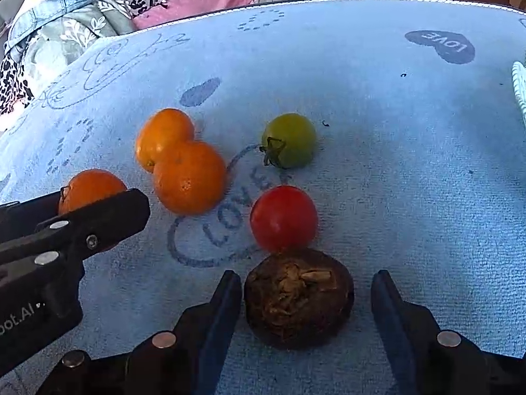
Question: In image pixel coordinates, with x growing rightward, does the dark brown wrinkled fruit at pixel (300, 293) have a smaller x value than the orange fruit at pixel (170, 126)?
1. no
2. yes
Answer: 1.

Question: After the dark brown wrinkled fruit at pixel (300, 293) and the orange fruit at pixel (170, 126) trade places, the orange fruit at pixel (170, 126) ends up on which side of where it started in the image, right or left?
1. right
2. left
Answer: 1.

Question: Which of the orange fruit at pixel (170, 126) or the dark brown wrinkled fruit at pixel (300, 293) sits with a smaller gap to the image's upper border?
1. the dark brown wrinkled fruit
2. the orange fruit
Answer: 2.

Question: Would it be correct to say the dark brown wrinkled fruit at pixel (300, 293) sits farther from the lens than the orange fruit at pixel (170, 126)?
1. yes
2. no
Answer: 2.

Question: Subtracting the camera distance of the dark brown wrinkled fruit at pixel (300, 293) from that of the orange fruit at pixel (170, 126), is the result positive or negative?
1. positive
2. negative
Answer: 1.

